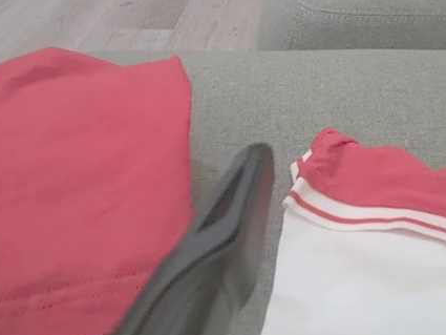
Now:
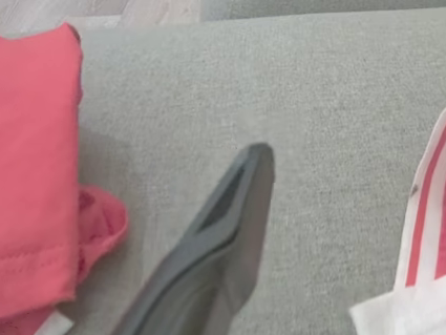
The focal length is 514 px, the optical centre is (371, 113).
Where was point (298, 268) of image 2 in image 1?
hidden
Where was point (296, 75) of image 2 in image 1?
[367, 112]
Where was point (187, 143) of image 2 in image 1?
hidden
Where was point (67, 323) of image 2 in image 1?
out of view
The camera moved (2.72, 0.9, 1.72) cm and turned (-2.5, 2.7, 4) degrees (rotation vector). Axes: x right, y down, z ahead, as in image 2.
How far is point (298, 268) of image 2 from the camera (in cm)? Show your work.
Match in image 1: hidden, so can't triangulate
Estimated depth ≈ 20.2 cm
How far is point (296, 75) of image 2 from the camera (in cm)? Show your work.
Match in image 1: (367, 112)
Lens distortion: small
With the camera's turn undone = (367, 112) rotated by (2.5, -2.7, -4) degrees = (342, 91)
Disparity in x = 342 - 296 = 46 px
Pixels from centre = 342 - 371 = -29 px
Depth = (focal length * move right - pixels from centre * move ahead) / disparity = (514 * 2.72 - (-29) * 1.72) / 46 = (1398.08 - (-49.88)) / 46 = 1447.96 / 46 = 31.5 cm
